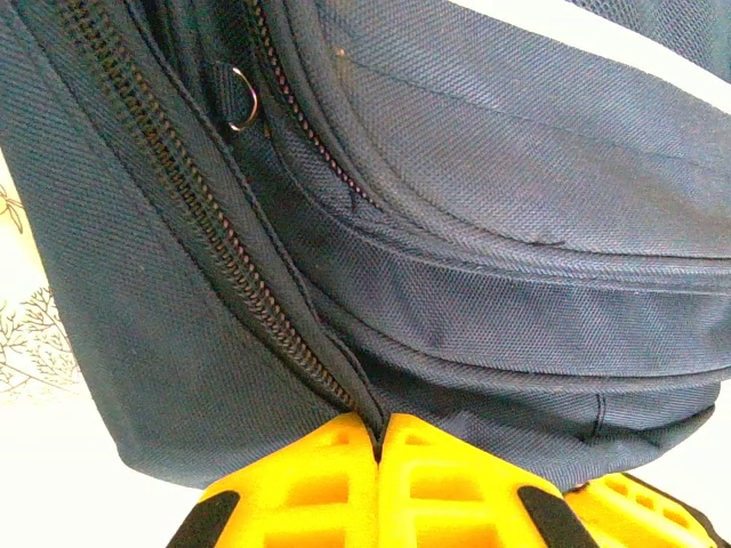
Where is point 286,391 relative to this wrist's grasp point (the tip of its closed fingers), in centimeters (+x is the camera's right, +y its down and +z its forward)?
(-2.3, -0.5, 1.8)

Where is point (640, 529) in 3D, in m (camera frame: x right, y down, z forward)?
(0.108, 0.102, 0.176)

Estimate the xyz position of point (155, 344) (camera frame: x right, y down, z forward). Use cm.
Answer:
(-5.4, 1.8, 11.2)

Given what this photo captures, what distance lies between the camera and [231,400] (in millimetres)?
116

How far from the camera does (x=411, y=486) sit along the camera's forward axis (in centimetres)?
6.7

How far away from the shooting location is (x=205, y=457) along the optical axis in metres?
0.125

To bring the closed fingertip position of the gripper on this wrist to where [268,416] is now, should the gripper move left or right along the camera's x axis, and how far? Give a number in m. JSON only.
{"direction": "left", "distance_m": 0.028}

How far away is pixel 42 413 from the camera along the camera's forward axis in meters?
0.140

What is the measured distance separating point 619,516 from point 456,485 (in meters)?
0.154

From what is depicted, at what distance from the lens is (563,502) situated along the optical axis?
0.060m

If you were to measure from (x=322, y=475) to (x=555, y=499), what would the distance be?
35 millimetres

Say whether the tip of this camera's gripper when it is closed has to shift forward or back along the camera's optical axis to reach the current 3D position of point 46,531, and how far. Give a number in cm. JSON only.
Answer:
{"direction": "forward", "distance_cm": 4.8}

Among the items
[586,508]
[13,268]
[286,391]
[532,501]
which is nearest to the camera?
[532,501]

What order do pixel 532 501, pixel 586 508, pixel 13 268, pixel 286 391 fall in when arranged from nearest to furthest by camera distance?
pixel 532 501 → pixel 286 391 → pixel 13 268 → pixel 586 508

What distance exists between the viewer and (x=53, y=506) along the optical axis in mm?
143

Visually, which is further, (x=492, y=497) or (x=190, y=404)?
(x=190, y=404)

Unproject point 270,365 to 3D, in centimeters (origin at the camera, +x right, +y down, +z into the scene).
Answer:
(-2.5, 2.3, 11.0)

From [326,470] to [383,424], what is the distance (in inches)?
0.69

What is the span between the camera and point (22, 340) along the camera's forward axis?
136 mm

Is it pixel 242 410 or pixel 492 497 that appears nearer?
pixel 492 497

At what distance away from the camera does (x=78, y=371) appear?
145mm

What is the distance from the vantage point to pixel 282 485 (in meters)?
0.067

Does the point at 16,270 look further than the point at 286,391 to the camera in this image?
Yes

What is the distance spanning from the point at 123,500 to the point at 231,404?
0.077m

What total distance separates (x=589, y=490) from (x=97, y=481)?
0.629 feet

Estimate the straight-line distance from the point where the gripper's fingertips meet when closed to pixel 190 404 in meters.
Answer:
0.056
